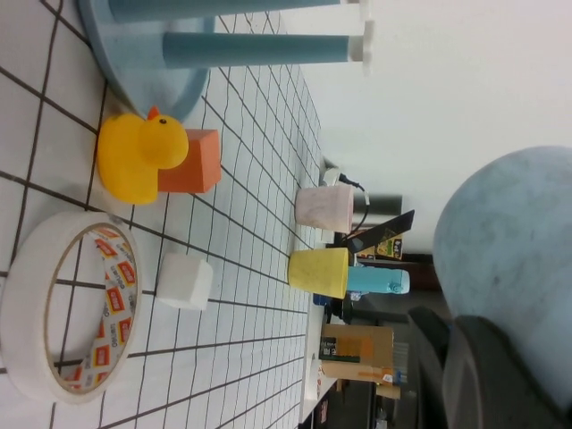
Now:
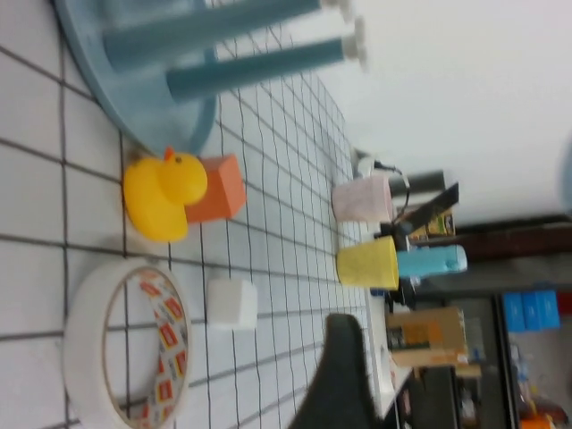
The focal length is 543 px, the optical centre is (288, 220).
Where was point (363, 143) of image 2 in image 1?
[333, 154]
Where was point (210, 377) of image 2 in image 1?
[148, 352]
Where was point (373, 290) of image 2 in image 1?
[316, 298]
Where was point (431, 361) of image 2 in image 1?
[357, 376]
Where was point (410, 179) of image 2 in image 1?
[371, 198]
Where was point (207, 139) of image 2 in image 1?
[191, 112]
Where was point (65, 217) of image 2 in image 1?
[34, 155]
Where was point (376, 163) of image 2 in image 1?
[342, 175]
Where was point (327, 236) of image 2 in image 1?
[285, 235]
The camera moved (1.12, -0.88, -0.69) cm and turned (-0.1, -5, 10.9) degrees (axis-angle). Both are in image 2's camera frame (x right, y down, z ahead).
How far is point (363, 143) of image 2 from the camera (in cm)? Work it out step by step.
In image 1: (333, 154)
Lens distortion: small
With the camera's turn undone = (333, 154) rotated by (0.1, 5, -10.9) degrees = (367, 140)
Disparity in x = 367 - 363 = 4 px, too small to triangulate
Estimated depth: about 128.3 cm
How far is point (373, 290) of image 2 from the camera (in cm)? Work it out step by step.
In image 1: (316, 298)
Lens distortion: small
With the camera's turn undone = (316, 298) rotated by (0.1, 5, -10.9) degrees = (378, 286)
Disparity in x = 378 - 373 = 5 px, too small to triangulate
Estimated depth: about 122.7 cm
